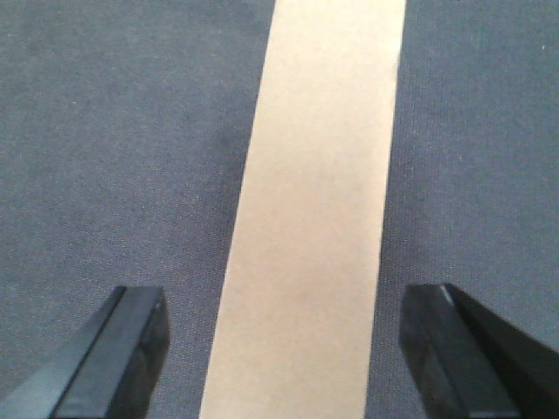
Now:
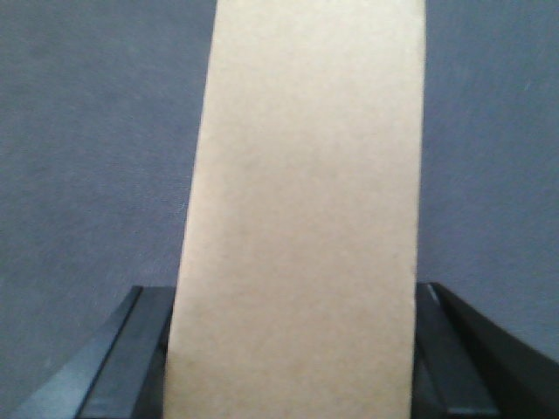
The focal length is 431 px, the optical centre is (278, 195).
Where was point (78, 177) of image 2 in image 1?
[86, 175]
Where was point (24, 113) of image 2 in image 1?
[24, 112]
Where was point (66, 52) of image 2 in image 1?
[64, 47]
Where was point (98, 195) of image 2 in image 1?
[108, 192]
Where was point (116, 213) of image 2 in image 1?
[129, 209]
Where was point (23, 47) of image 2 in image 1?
[18, 45]
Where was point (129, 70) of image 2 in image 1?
[130, 60]
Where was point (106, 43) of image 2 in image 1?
[105, 34]
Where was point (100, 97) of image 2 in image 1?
[103, 90]
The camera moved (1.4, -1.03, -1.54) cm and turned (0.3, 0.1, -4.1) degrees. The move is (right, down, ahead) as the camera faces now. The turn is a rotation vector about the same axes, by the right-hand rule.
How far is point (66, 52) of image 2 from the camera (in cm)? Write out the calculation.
In image 1: (64, 47)
Lens distortion: small
Without the rotation = (64, 47) rotated by (-0.3, -0.1, 4.1) degrees = (75, 34)
Shift in y = 34 - 52 = -18 px
Pixels from centre = 34 - 195 = -161 px
Depth = (focal length × move down - pixels from centre × move ahead) / shift = (431 × (-1.03) - (-161) × (-1.54)) / (-18) = (-443.93 - 247.94) / (-18) = -691.87 / (-18) = 38.4 cm
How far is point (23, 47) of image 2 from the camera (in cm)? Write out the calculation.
In image 1: (18, 45)
Lens distortion: small
Without the rotation = (18, 45) rotated by (-0.3, -0.1, 4.1) degrees = (29, 29)
Shift in y = 29 - 47 = -18 px
Pixels from centre = 29 - 195 = -166 px
Depth = (focal length × move down - pixels from centre × move ahead) / shift = (431 × (-1.03) - (-166) × (-1.54)) / (-18) = (-443.93 - 255.64) / (-18) = -699.57 / (-18) = 38.9 cm
